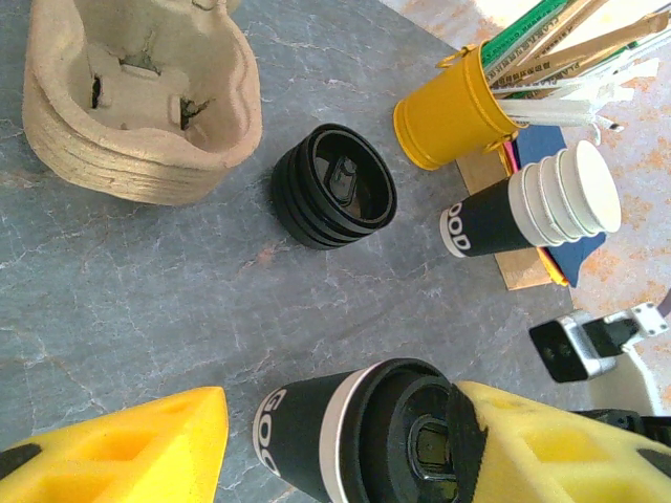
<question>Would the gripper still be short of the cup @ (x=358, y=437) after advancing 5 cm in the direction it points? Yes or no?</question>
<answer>yes</answer>
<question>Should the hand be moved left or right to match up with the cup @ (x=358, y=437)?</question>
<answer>right</answer>
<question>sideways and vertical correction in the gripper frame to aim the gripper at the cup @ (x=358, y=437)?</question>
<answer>1.1 cm right / 9.1 cm down</answer>
